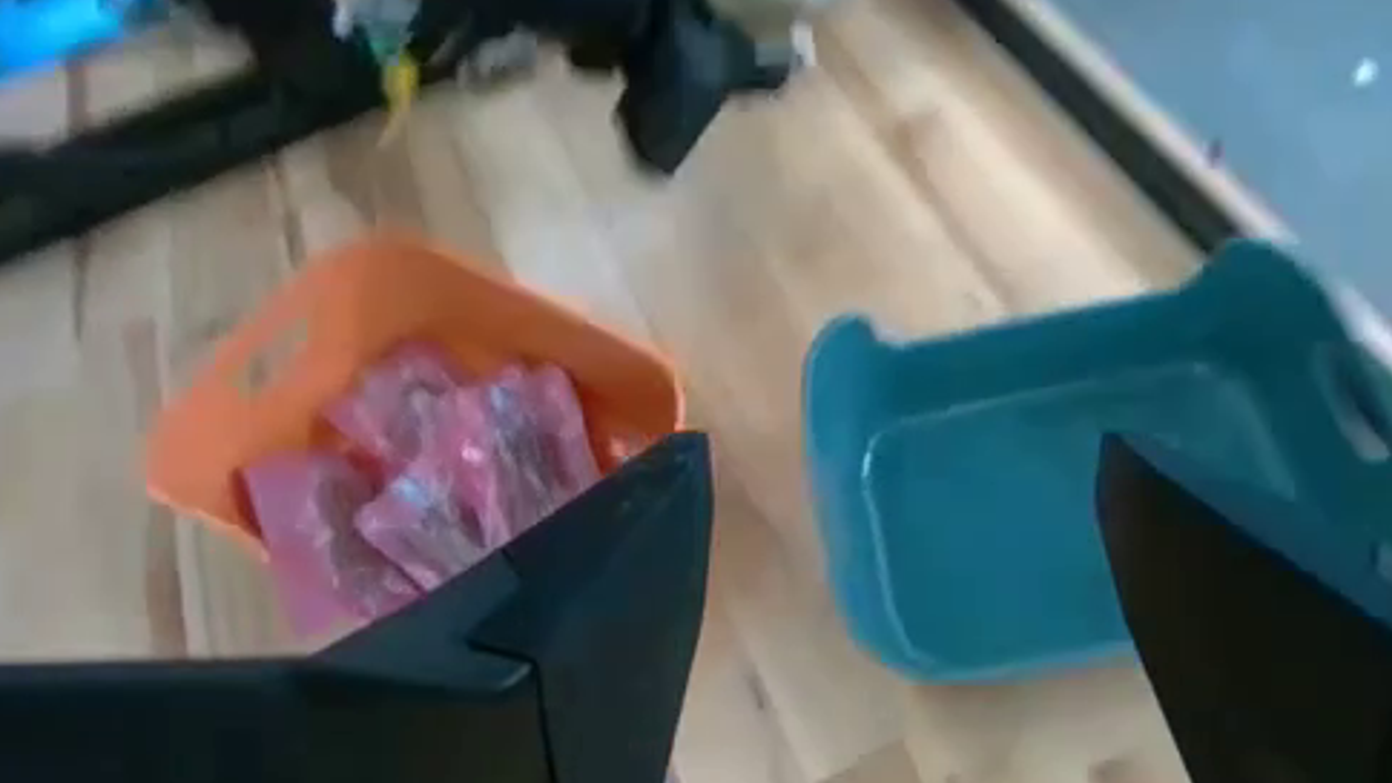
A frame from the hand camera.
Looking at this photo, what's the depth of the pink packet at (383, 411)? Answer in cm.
The camera is 42.9 centimeters from the pink packet at (383, 411).
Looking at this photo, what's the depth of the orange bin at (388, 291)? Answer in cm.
The camera is 43.3 centimeters from the orange bin at (388, 291).
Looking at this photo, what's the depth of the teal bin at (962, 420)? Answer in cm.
The camera is 41.6 centimeters from the teal bin at (962, 420).
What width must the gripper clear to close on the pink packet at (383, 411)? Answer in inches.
I'd say 2.1 inches.
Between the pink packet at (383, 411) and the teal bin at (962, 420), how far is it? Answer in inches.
Roughly 10.5 inches.
